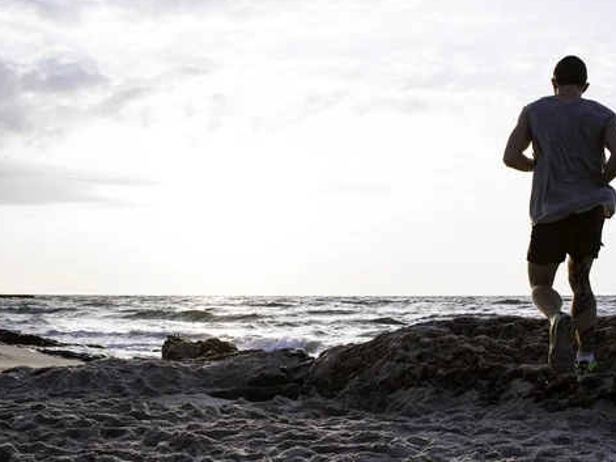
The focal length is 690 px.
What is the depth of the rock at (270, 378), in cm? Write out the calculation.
Endpoints: (248, 382), (288, 379)
Real size ≈ 28.4 cm
Size in the image = √((288 − 248)² + (382 − 379)²) = 40 px
Distance from the camera = focal length × real size / size in the image = 690 × 28.4 / 40 = 489.9 cm
